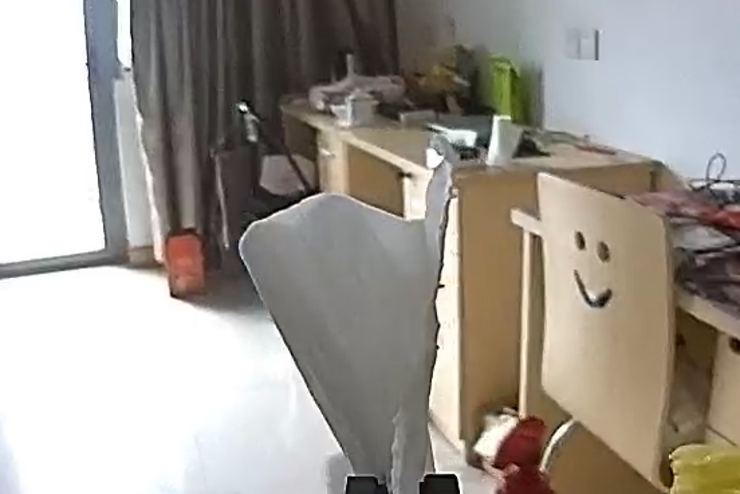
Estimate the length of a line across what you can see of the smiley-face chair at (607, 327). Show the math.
Physical span ≈ 44.7 cm
Endpoints: (583, 185), (631, 469)
Span in the image = √((631 − 583)² + (469 − 185)²) = 288 px
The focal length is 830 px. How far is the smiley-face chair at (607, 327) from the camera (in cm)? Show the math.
Depth = focal length × physical span / span in the image = 830 × 44.7 / 288 = 128.8 cm
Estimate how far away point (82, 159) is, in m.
3.533
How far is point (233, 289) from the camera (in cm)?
330.5
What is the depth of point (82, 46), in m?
3.390
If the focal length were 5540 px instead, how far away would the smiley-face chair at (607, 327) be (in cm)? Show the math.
Depth = focal length × physical span / span in the image = 5540 × 44.7 / 288 = 859.9 cm
